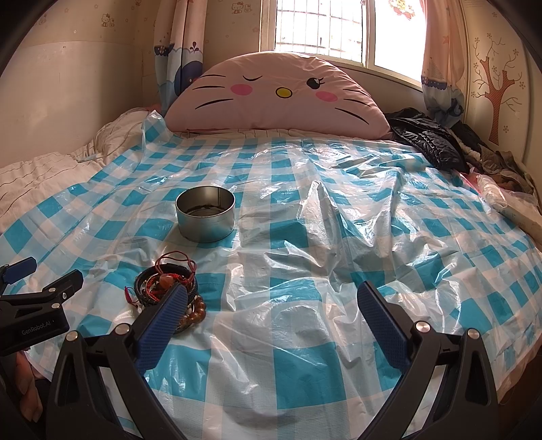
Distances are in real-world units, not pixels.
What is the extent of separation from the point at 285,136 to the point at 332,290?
29.56 inches

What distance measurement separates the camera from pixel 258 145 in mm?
757

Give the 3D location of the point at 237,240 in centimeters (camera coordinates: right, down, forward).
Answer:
(-5.3, 2.0, 31.8)

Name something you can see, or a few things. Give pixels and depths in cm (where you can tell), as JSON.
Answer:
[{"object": "pink cat-face pillow", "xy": [281, 98], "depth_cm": 80.1}, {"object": "plastic sheet", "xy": [305, 270], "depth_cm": 26.8}, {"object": "round metal tin", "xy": [205, 213]}]

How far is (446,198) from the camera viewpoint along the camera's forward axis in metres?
0.445

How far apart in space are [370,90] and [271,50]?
25.45 inches

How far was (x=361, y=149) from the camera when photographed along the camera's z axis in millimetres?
712

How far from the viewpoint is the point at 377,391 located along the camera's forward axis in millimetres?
115

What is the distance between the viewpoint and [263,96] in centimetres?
80.3

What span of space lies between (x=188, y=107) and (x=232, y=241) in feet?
2.666

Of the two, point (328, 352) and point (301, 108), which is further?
point (301, 108)

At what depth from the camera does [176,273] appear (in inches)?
8.97

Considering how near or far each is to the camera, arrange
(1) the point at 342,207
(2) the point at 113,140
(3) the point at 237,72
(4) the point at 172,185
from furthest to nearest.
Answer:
(3) the point at 237,72 → (2) the point at 113,140 → (4) the point at 172,185 → (1) the point at 342,207

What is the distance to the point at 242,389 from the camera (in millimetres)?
127

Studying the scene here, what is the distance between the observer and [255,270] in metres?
0.264

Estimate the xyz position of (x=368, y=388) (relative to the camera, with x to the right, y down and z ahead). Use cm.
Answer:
(7.9, 13.1, 11.9)

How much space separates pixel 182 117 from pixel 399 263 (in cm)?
99.5

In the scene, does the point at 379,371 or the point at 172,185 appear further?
the point at 172,185
